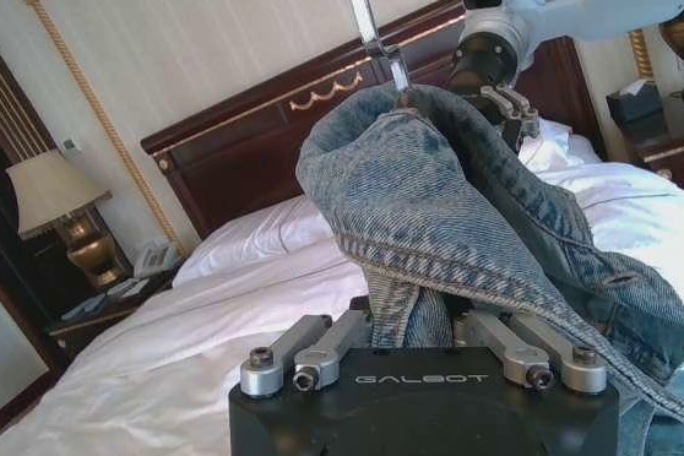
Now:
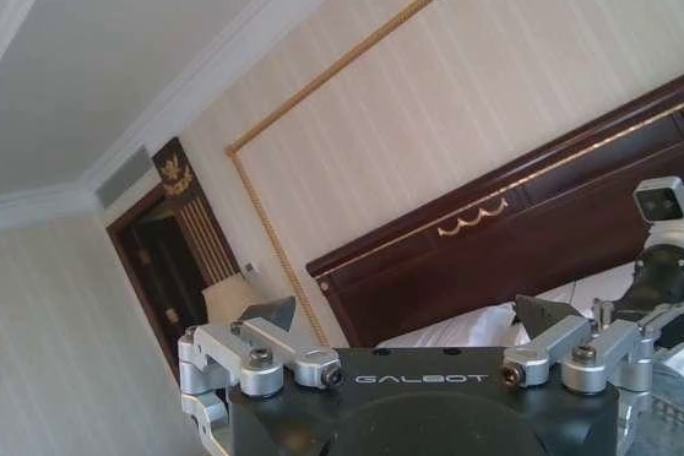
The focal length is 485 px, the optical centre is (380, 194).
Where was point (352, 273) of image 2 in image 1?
[194, 150]
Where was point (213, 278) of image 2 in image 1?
[20, 154]
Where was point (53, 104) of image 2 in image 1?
out of view
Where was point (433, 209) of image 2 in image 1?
[285, 80]
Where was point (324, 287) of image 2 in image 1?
[163, 166]
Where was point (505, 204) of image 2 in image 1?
[360, 78]
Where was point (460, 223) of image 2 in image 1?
[313, 97]
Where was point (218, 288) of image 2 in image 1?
[29, 168]
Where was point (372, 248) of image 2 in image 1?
[217, 121]
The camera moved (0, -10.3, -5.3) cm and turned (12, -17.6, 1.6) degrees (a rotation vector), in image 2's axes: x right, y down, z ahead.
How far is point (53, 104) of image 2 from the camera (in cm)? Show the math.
Match in image 1: out of view, so can't triangulate
Estimated depth ≈ 242.7 cm
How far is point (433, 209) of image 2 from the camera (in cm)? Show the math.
Match in image 1: (285, 80)
Lens distortion: small
With the camera's turn undone = (285, 80) rotated by (-12, 17.6, -1.6) degrees = (435, 186)
Shift in y = 186 - 209 = -23 px
Pixels from centre = 186 - 194 = -8 px
Depth = (focal length * move down - pixels from centre * move ahead) / shift = (485 * (-10.3) - (-8) * (-5.3)) / (-23) = (-4995.5 - 42.4) / (-23) = -5037.9 / (-23) = 219.0 cm
